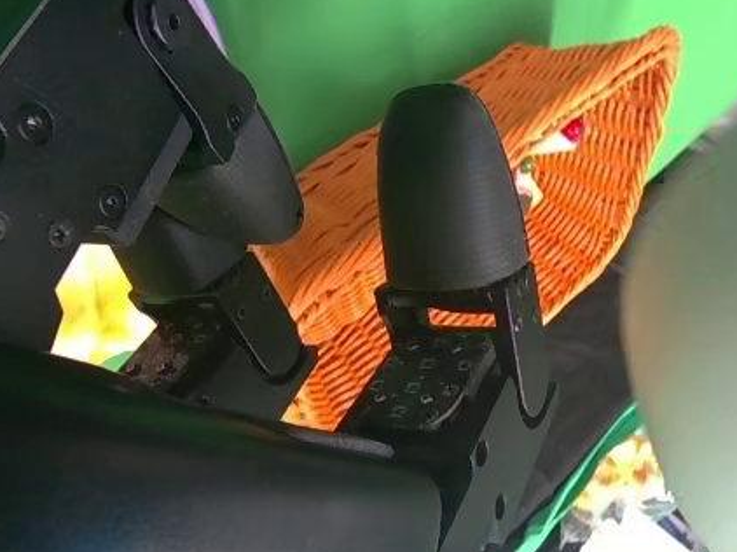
Operator: How far is the spot at pixel x=158, y=159 from the basket at x=564, y=168? No need to be exact.
Robot: 455 millimetres
Operator: Which one's further back, the spot at pixel x=316, y=77 or the basket at x=564, y=168?
Robot: the basket at x=564, y=168
Operator: Determine whether the spot at pixel x=606, y=117 is located at a distance greater than 700 millimetres from the camera.
Robot: no
Operator: How far away from the viewer does the spot at pixel x=77, y=287 sit? No need to be exact.
Robot: 271 millimetres
Operator: How far from the camera would you say the spot at pixel x=601, y=533 is? No need to be exact.
Robot: 986 millimetres
Operator: What is the depth value of the spot at pixel x=261, y=168? No need to be exact.
Robot: 102 millimetres
Operator: I wonder if the spot at pixel x=158, y=159 is further away from the camera than the spot at pixel x=245, y=2.
Robot: no
Operator: Give an estimate of the distance between the spot at pixel x=261, y=168 and the spot at pixel x=245, y=2. No need to be exact.
Robot: 215 millimetres
